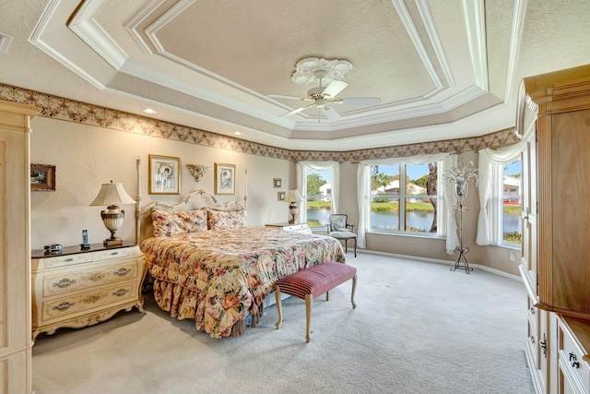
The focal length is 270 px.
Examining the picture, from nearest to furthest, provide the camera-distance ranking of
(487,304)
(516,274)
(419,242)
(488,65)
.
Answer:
1. (488,65)
2. (487,304)
3. (516,274)
4. (419,242)

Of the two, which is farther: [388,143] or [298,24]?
[388,143]

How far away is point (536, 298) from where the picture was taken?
140 centimetres

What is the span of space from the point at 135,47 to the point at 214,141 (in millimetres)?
2360

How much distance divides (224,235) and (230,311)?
1653 millimetres

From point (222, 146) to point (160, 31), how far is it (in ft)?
8.98

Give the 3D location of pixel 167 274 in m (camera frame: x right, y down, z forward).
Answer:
(-1.51, 0.92, 3.16)

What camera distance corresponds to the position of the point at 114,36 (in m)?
2.44

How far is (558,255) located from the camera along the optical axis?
129cm

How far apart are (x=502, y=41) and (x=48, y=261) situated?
4.55 meters

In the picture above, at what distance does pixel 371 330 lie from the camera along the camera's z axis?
273 centimetres

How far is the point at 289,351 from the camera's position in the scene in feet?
7.77

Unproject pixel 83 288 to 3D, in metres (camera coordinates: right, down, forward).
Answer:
(-2.19, 0.95, 2.77)

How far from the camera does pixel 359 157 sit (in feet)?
21.8

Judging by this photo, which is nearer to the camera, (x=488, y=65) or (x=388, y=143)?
(x=488, y=65)

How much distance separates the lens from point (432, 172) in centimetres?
582

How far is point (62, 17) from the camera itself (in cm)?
196

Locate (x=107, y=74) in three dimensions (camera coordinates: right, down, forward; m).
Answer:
(-1.98, -1.30, 2.82)

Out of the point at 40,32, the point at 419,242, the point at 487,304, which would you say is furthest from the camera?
the point at 419,242

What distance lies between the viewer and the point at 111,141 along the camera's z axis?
3.65m

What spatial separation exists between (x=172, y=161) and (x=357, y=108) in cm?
319

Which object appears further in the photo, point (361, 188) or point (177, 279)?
point (361, 188)

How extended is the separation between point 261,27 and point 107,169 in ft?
9.19
